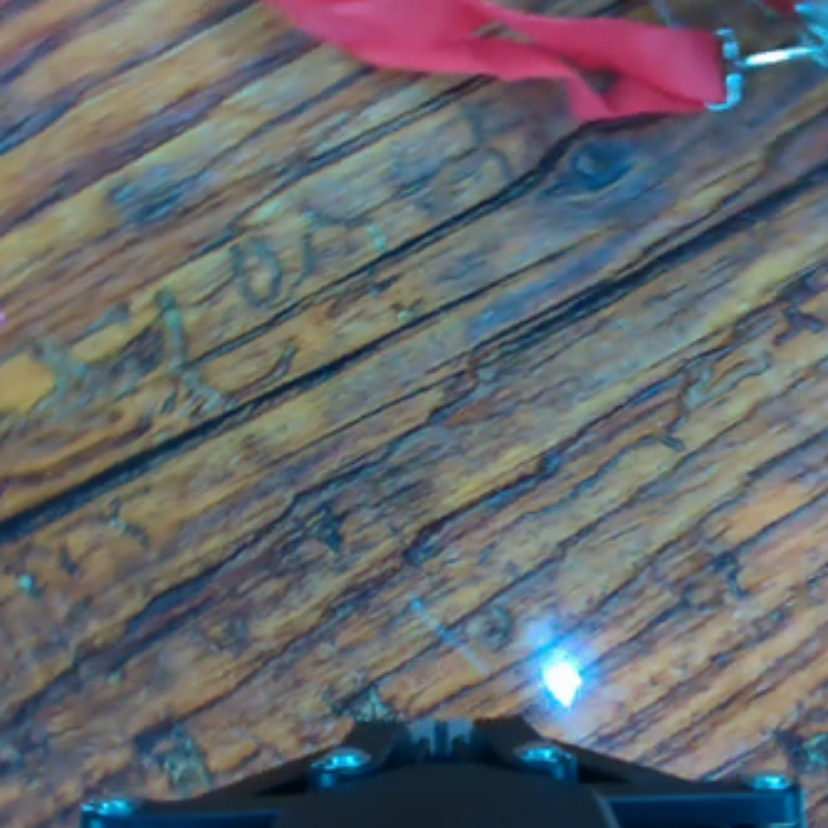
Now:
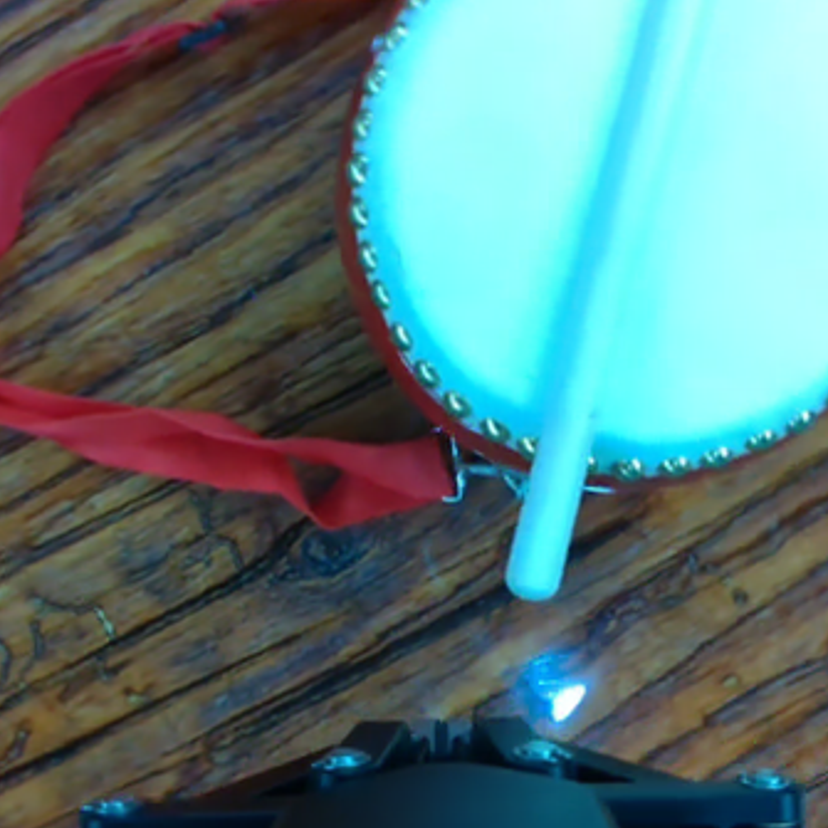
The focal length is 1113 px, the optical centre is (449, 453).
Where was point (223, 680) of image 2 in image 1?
[490, 296]
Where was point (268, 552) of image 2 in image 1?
[536, 167]
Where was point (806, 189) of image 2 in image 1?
out of view
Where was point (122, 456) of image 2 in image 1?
[404, 55]
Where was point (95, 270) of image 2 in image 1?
out of view
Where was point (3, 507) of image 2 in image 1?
[277, 119]
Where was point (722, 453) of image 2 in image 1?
out of view
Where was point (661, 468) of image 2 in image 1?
out of view
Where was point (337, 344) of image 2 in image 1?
out of view
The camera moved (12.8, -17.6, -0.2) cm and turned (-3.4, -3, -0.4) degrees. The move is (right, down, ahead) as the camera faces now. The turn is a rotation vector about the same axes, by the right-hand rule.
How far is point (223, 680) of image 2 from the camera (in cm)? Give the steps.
Match in image 1: (490, 296)
Lens distortion: small
Without the rotation = (490, 296) rotated by (3.4, 3, 0.4) degrees = (551, 228)
Disparity in y = 228 - 680 = -452 px
Pixels from centre = 228 - 453 = -225 px
Depth = (focal length × move down - pixels from centre × move ahead) / disparity = (1113 × (-17.6) - (-225) × (-0.2)) / (-452) = (-19588.8 - 45) / (-452) = -19633.8 / (-452) = 43.4 cm
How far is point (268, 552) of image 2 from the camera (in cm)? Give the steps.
Match in image 1: (536, 167)
Lens distortion: small
Without the rotation = (536, 167) rotated by (3.4, 3, 0.4) degrees = (599, 94)
Disparity in y = 94 - 552 = -458 px
Pixels from centre = 94 - 453 = -359 px
Depth = (focal length × move down - pixels from centre × move ahead) / disparity = (1113 × (-17.6) - (-359) × (-0.2)) / (-458) = (-19588.8 - 71.8) / (-458) = -19660.6 / (-458) = 42.9 cm
